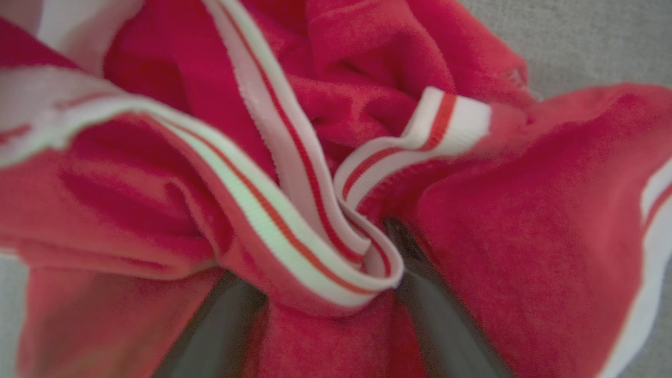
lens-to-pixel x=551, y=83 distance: 97mm
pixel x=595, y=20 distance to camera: 96mm
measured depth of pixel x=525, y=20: 98mm
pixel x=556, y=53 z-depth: 97mm
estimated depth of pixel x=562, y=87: 96mm
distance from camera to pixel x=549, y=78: 97mm
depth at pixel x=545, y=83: 97mm
